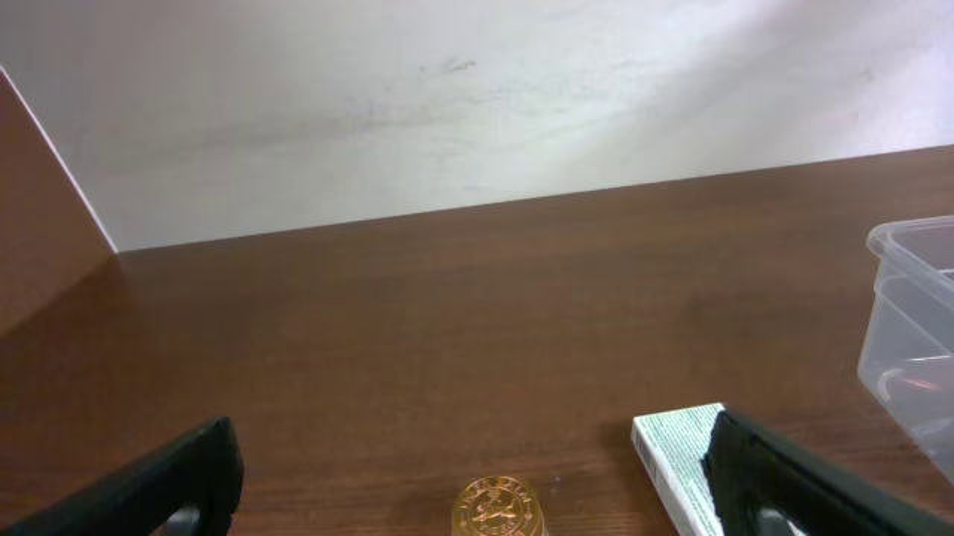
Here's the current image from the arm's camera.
In the gripper frame, how far must I translate up or down so I'm aligned with the gold-topped jar? Moving 11.0 cm down aligns it.
Advance the TCP 3 cm along its approach direction: would it remain short of the gold-topped jar? yes
